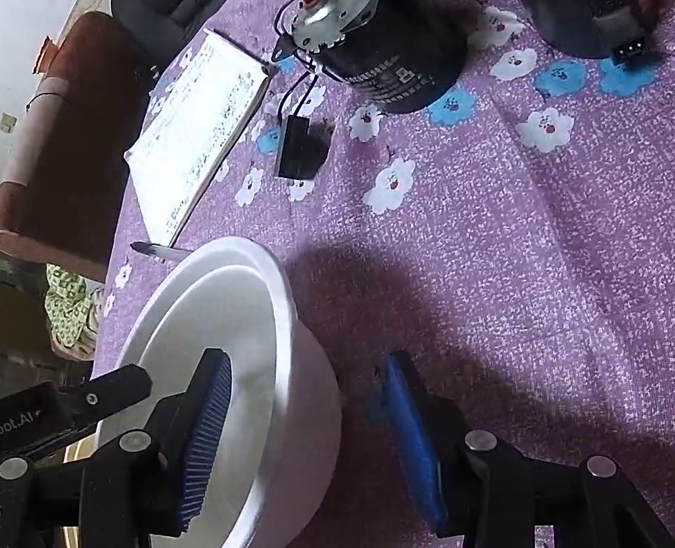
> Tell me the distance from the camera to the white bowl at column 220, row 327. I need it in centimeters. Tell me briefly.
17.4 centimeters or so.
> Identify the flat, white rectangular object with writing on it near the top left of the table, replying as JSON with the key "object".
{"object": "notepad"}
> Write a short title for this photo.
Gripper over a flowery tablecloth
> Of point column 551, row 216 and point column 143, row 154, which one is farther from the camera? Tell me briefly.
Probably point column 143, row 154.
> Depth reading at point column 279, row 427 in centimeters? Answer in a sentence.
I'd say 10.2 centimeters.
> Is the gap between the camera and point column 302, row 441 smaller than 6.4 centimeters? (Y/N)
N
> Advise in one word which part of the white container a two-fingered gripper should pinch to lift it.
Rim
